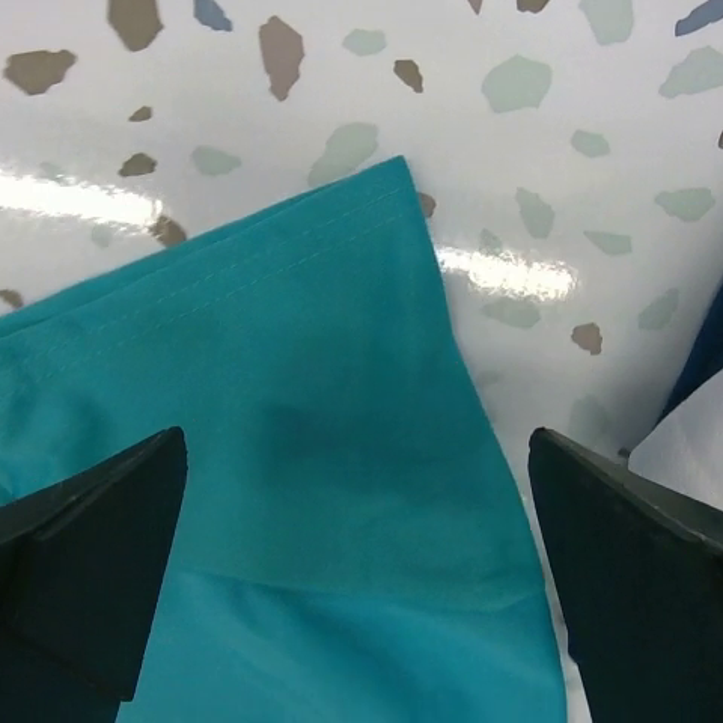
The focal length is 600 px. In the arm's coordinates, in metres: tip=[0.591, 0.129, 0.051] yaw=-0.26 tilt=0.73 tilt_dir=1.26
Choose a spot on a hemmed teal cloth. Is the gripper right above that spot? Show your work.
Hemmed teal cloth: at (286, 338)
Spot straight below the gripper: (352, 413)
Offset right in the image ≈ -0.020 m
Offset up in the image ≈ 0.023 m
Image right, in the arm's axes = (cos(yaw), sin(yaw)) = (cos(-0.26), sin(-0.26)) = (0.966, -0.257)
Image up, in the arm's axes = (-sin(yaw), cos(yaw)) = (0.257, 0.966)
Move = offset right × image right + offset up × image up = -0.020 × (0.966, -0.257) + 0.023 × (0.257, 0.966) = (-0.013, 0.027) m
New position = tip + move = (0.591, 0.129) + (-0.013, 0.027) = (0.578, 0.156) m
Distance to move = √((-0.013)² + 0.027²) = 0.030 m
Lined up (within 0.02 m)? 0.030 ≥ 0.02, so no
